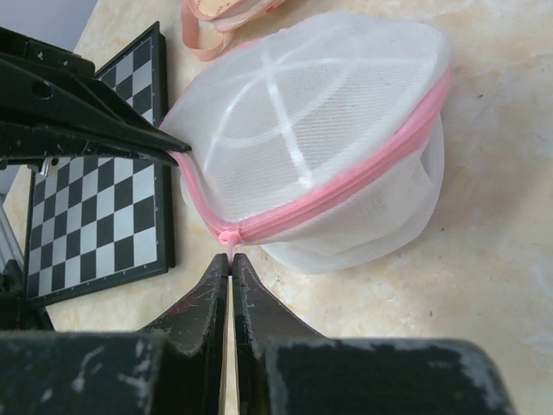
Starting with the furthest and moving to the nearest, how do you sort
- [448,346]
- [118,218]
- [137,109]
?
[137,109] → [118,218] → [448,346]

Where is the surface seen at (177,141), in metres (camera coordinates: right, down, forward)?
(-0.055, -0.037, 0.204)

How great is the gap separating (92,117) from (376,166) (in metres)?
0.138

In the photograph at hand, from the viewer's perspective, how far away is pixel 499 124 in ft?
0.812

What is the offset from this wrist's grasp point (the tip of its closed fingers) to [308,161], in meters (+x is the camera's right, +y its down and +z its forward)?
(0.032, -0.042, 0.019)

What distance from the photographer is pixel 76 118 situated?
17.6 cm

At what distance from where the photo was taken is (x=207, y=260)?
1.162ft

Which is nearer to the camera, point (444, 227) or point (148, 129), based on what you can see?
point (148, 129)

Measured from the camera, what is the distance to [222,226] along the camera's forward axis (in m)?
0.160

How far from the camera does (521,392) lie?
21.3 cm

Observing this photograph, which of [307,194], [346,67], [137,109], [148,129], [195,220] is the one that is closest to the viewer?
[307,194]

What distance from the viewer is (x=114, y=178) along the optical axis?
43.4cm

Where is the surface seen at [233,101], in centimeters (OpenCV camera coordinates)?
(-2.3, -5.6, 19.7)

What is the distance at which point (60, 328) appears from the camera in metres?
0.471

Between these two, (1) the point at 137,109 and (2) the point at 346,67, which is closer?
(2) the point at 346,67

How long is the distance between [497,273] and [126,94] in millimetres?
433

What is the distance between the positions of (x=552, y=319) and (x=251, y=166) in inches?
7.20

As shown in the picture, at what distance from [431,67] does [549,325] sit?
15.7 cm

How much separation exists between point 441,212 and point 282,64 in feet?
0.469

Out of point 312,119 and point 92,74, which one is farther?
point 92,74

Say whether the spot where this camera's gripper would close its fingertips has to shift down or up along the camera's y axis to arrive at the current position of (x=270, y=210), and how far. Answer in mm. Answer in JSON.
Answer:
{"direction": "up", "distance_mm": 20}

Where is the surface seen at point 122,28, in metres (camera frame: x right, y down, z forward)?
(-0.234, -0.272, 0.546)

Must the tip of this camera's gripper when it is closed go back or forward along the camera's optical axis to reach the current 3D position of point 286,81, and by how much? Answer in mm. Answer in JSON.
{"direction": "forward", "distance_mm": 41}

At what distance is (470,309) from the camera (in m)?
0.234

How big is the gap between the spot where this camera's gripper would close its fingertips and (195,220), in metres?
0.237

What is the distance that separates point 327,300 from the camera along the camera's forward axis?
0.929ft

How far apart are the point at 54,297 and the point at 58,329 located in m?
0.048
